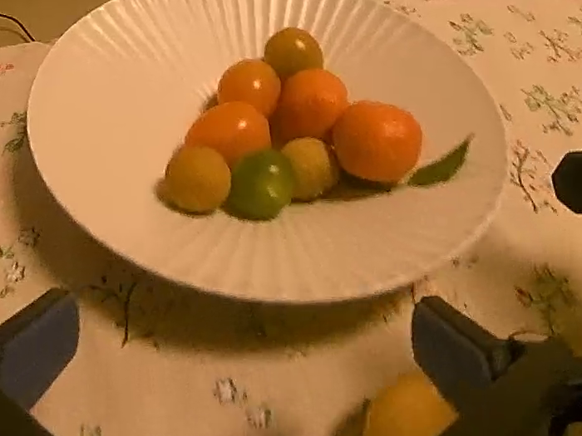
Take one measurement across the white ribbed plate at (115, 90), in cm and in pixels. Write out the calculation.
Physical size ≈ 20.5 cm
Edges: (28, 98), (508, 181)
Apparent size = √((508 - 28)² + (181 - 98)²) = 487 px
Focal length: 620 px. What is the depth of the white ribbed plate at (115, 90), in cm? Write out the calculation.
Distance = focal length · physical size / apparent size = 620 · 20.5 / 487 = 26.1 cm
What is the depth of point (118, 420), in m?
0.198
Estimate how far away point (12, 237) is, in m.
0.248
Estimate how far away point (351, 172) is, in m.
0.258
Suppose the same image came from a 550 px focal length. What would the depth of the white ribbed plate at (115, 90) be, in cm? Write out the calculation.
Distance = focal length · physical size / apparent size = 550 · 20.5 / 487 = 23.2 cm
